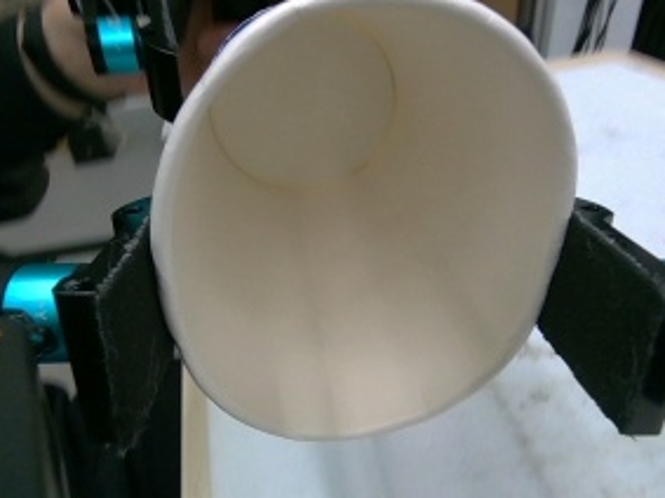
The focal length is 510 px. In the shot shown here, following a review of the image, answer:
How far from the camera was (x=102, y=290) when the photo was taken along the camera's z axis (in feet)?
0.239

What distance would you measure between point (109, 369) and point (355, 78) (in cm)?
10.1

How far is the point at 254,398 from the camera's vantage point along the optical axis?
3.80 inches

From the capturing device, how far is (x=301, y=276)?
0.138m

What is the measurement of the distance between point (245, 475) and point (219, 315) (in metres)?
0.160

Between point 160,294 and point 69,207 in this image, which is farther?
point 69,207

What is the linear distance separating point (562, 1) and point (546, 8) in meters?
0.059

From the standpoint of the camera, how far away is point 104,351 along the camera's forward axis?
73 millimetres

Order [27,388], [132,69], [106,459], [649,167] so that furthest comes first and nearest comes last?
[649,167] > [106,459] > [132,69] > [27,388]

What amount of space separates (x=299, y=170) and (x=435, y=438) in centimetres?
15.0

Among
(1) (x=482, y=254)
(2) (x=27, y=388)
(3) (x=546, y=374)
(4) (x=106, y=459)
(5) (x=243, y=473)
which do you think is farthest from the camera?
(4) (x=106, y=459)

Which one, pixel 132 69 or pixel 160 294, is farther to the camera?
pixel 132 69

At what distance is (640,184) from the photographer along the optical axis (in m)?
0.403

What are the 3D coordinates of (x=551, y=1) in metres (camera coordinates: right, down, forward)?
(0.798, -0.908, 1.896)

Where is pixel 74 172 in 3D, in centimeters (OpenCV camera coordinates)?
(-112.3, -33.2, 216.7)

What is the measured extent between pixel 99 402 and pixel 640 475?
0.229m

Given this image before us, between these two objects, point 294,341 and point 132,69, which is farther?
point 132,69

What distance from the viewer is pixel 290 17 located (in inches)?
2.95

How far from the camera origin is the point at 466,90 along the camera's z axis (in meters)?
0.105

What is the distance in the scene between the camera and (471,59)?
0.317ft

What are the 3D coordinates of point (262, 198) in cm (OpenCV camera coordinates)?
(-2.1, -1.5, 15.3)

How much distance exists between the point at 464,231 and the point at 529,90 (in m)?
0.039

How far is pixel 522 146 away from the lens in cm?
10.0
